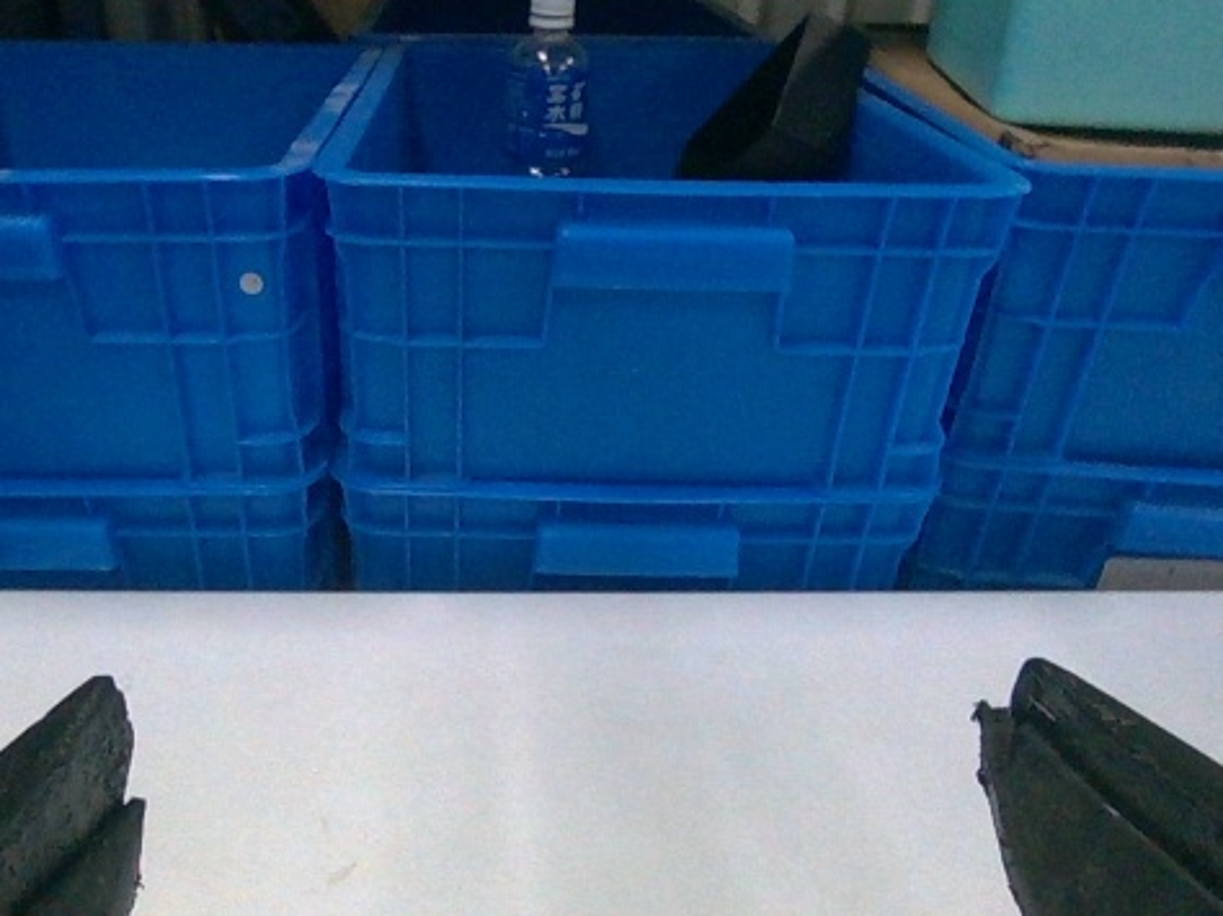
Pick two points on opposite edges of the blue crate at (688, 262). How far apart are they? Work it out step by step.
Physical size ~ 29.4 cm
Edges: (337, 256), (987, 268)
Apparent size = sqrt((987 - 337)**2 + (268 - 256)**2) = 650 px
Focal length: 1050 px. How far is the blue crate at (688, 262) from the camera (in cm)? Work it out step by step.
Depth = focal length * physical size / apparent size = 1050 * 29.4 / 650 = 47.5 cm
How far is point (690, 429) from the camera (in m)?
0.513
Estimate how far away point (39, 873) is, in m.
0.081
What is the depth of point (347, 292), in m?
0.481
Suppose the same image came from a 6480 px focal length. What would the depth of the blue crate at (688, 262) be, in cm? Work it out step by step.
Depth = focal length * physical size / apparent size = 6480 * 29.4 / 650 = 293.1 cm
